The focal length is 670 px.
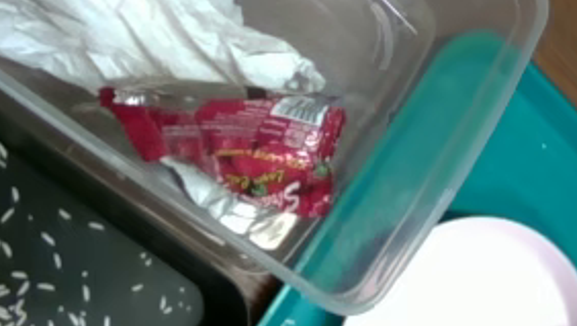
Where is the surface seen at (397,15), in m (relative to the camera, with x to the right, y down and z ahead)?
(0.065, -0.087, 0.386)

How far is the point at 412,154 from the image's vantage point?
0.352m

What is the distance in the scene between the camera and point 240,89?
0.305 m

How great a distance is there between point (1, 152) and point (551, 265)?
0.321 meters

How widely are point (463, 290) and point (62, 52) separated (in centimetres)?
25.7

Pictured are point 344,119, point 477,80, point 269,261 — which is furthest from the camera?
point 344,119

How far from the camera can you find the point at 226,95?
0.998ft

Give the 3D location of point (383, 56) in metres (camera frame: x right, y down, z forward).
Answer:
(0.056, -0.062, 0.385)

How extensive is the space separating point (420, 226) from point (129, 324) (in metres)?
0.149

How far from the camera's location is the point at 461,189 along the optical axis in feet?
1.331

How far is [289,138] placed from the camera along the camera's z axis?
0.324 metres

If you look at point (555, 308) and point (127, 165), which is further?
point (555, 308)

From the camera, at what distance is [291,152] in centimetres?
32.6

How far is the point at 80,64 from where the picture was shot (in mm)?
299

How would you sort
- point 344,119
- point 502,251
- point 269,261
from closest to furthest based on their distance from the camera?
point 269,261, point 344,119, point 502,251

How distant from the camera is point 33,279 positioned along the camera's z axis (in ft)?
1.046

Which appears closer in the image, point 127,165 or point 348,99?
point 127,165

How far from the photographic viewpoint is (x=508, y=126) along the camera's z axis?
0.419 m

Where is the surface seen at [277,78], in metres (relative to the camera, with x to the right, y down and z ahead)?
(-0.004, -0.038, 0.306)

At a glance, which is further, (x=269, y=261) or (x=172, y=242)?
(x=172, y=242)

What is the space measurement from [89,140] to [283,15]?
5.13 inches

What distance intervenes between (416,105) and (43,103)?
191 millimetres
